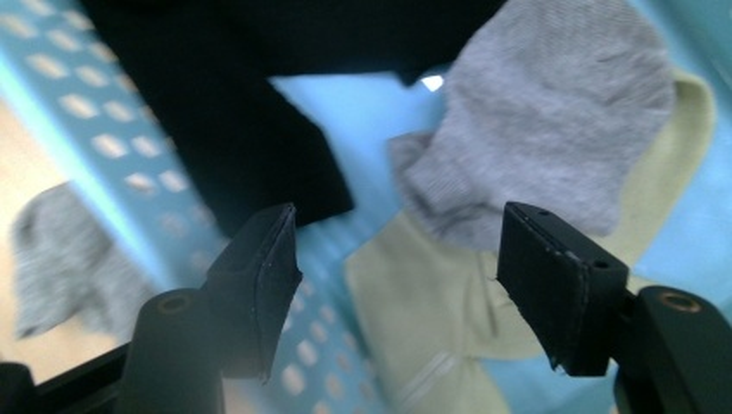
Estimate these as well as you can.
nearer the camera? the grey sock at pixel x=553, y=130 or the pale yellow cloth at pixel x=430, y=302
Answer in a sentence. For the grey sock at pixel x=553, y=130 versus the pale yellow cloth at pixel x=430, y=302, closer to the camera is the grey sock.
nearer the camera? pixel x=541, y=49 or pixel x=429, y=319
Answer in a sentence. For pixel x=541, y=49 versus pixel x=429, y=319, closer to the camera is pixel x=541, y=49.
nearer the camera? pixel x=251, y=359 or pixel x=168, y=214
Answer in a sentence. For pixel x=251, y=359 versus pixel x=168, y=214, closer to the camera is pixel x=251, y=359.
nearer the camera? pixel x=296, y=164 or pixel x=530, y=135
Answer in a sentence. For pixel x=296, y=164 versus pixel x=530, y=135, closer to the camera is pixel x=530, y=135.
Where along the depth axis is pixel x=399, y=223, counting from the camera (cm)? Answer in a sentence. Relative to the camera, pixel x=399, y=223 sits at a depth of 17.1 centimeters.
